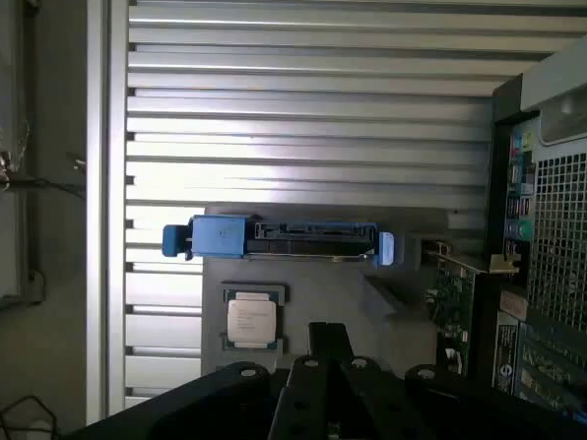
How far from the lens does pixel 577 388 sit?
237 mm

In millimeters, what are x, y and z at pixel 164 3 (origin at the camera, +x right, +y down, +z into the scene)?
(-116, -195, 350)

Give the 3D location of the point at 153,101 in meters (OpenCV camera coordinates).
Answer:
(-0.127, -0.107, 0.352)

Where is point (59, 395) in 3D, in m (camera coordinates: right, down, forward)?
(-0.740, 0.555, 1.203)

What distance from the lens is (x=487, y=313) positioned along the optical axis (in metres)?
0.332

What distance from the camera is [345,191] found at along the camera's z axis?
351 mm

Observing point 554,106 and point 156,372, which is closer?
point 554,106

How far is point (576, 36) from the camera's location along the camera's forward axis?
34.0 cm

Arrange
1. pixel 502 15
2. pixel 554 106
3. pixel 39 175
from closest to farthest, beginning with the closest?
pixel 554 106 < pixel 502 15 < pixel 39 175

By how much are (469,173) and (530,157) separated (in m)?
0.057

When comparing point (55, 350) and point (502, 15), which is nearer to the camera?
point (502, 15)

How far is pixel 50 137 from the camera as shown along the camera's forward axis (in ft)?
3.774

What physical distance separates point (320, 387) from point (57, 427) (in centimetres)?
148.2

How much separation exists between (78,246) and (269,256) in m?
1.172

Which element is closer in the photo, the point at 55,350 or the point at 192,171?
the point at 192,171

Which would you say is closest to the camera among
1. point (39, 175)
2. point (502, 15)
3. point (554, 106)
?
point (554, 106)

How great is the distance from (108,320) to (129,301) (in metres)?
0.029

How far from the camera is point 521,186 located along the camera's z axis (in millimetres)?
306

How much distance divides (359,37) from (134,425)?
34.8 cm

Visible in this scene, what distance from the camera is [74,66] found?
1.147 m

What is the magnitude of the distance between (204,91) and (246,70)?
42 millimetres

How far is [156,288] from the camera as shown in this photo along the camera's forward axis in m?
0.357

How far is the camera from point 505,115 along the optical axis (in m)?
0.310
